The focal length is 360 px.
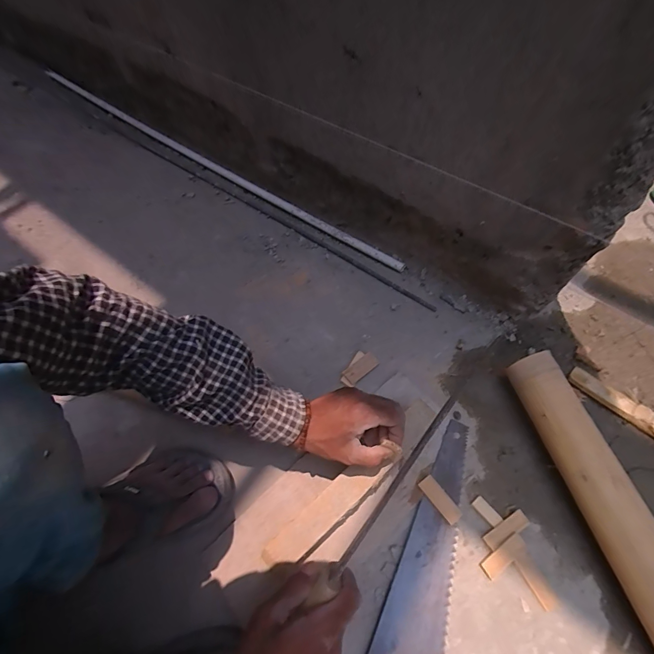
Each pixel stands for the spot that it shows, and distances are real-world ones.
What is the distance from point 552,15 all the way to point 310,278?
0.48m

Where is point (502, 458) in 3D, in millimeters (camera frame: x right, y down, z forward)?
(255, 192, 519)

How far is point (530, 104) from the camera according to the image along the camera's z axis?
0.35 metres

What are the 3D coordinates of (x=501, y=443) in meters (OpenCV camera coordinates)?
(0.259, 0.173, 0.529)

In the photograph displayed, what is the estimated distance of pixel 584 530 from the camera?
471mm

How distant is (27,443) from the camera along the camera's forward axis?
0.18m

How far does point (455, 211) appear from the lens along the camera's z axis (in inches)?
19.57

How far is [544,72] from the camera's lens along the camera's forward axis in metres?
0.33

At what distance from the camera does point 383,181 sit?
54.7cm

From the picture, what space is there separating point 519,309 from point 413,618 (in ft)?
1.50

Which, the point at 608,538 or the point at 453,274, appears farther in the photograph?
the point at 453,274

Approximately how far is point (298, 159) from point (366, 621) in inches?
27.71

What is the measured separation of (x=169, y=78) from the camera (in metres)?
0.70

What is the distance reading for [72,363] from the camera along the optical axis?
0.936 ft

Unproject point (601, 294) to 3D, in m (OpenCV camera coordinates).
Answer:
(0.493, -0.057, 0.640)

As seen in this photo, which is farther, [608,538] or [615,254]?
[615,254]

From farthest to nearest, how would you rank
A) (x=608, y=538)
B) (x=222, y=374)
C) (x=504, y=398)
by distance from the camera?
(x=504, y=398) → (x=608, y=538) → (x=222, y=374)

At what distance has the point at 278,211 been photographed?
75.8cm

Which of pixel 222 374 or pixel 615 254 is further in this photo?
pixel 615 254

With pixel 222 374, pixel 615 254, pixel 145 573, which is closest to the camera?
pixel 222 374

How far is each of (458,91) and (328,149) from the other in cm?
23.3

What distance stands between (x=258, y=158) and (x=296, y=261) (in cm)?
22.4

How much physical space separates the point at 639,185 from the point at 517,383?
28.2cm
